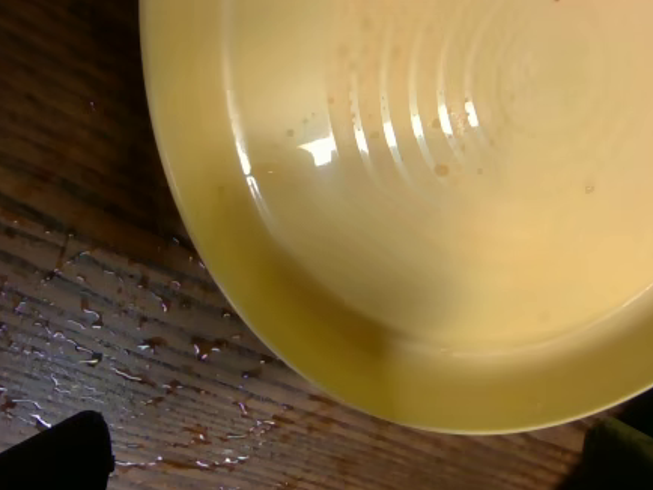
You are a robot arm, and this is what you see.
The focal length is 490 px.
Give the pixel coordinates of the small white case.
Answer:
There isn't a small white case in this view.
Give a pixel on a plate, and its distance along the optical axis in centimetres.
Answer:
(510, 190), 13.8 cm
